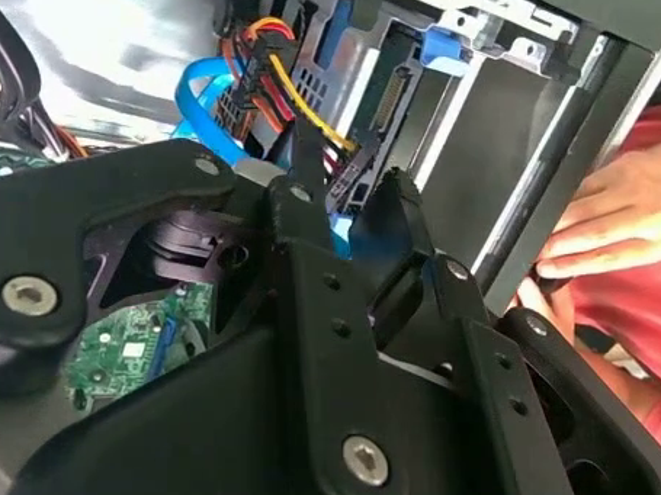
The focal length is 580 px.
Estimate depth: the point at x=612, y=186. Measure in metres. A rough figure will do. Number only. 0.48
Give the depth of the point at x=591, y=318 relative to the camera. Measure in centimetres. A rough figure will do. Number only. 83
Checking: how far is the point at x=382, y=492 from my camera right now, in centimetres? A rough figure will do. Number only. 6
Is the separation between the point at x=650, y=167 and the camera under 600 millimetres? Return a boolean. True
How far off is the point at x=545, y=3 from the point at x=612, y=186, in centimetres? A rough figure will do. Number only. 34
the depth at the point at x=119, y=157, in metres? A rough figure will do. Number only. 0.10
